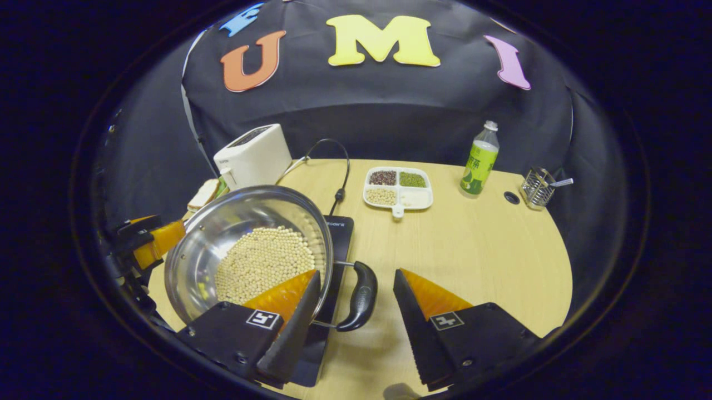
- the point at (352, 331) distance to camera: 19.8 cm
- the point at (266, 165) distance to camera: 42.1 cm
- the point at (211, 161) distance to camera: 66.4 cm
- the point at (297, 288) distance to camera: 11.2 cm
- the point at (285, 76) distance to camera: 41.5 cm
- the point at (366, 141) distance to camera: 58.7 cm
